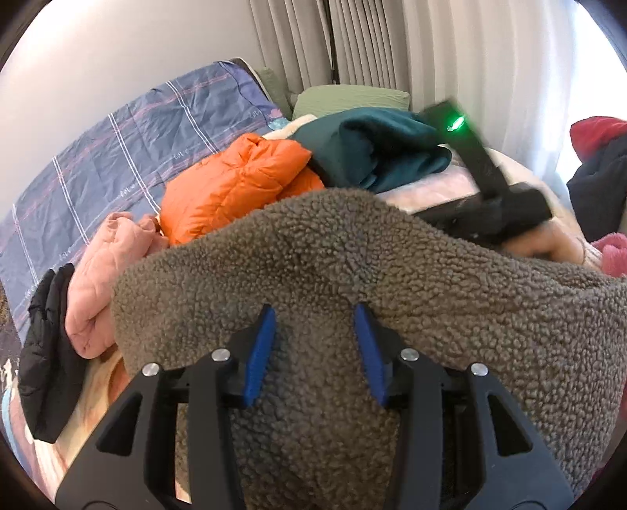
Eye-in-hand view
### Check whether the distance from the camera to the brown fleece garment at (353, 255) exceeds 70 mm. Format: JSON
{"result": true}

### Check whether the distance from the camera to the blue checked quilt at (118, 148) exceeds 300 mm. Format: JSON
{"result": true}

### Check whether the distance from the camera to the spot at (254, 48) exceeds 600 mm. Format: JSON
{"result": true}

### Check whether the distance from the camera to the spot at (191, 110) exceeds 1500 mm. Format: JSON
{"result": false}

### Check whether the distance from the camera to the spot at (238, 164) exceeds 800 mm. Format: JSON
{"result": false}

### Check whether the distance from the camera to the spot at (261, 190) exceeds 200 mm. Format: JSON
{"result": true}

